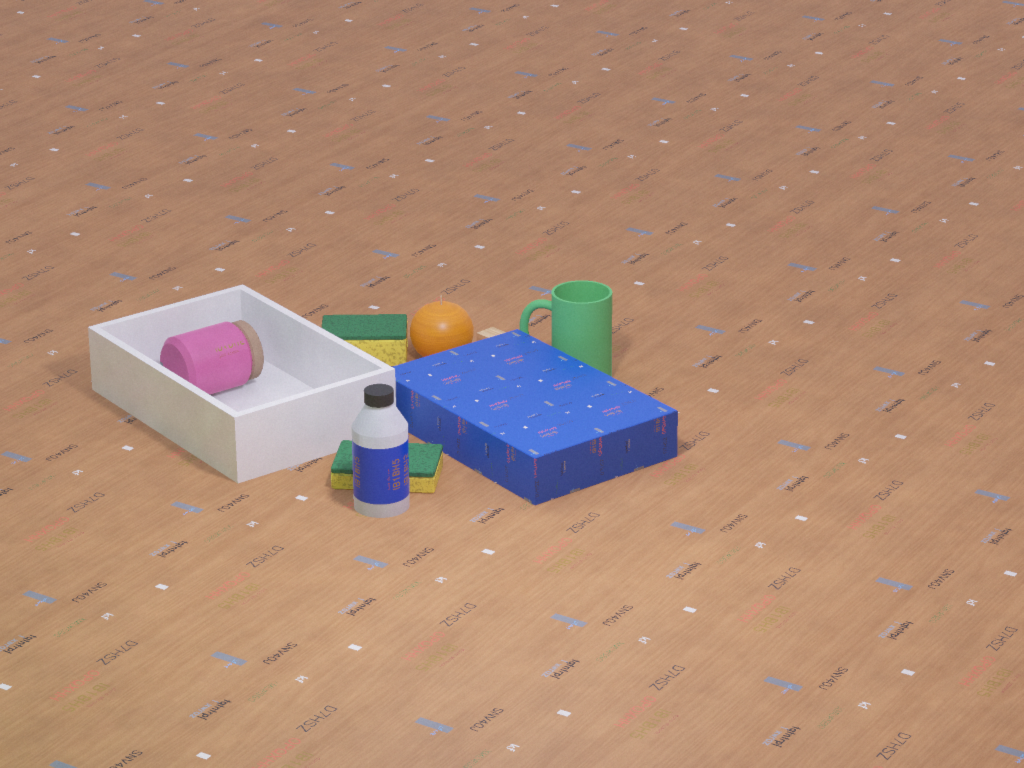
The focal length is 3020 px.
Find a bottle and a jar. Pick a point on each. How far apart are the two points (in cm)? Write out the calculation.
Bottle: pixel (380, 455), depth ≈ 301.2 cm
Jar: pixel (215, 356), depth ≈ 327.2 cm
Gap across the image ≈ 21.5 cm
Depth gap = 327.2 - 301.2 = 26.0 cm
Straight-line distance = √(gap across the image² + depth gap²) = √(21.5² + 26.0²) = 33.7 cm
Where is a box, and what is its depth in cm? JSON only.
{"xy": [532, 416], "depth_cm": 313.2}
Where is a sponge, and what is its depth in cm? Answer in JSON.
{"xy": [372, 334], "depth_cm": 337.0}
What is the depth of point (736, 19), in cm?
457.2
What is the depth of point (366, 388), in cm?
301.6
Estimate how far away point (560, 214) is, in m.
3.820
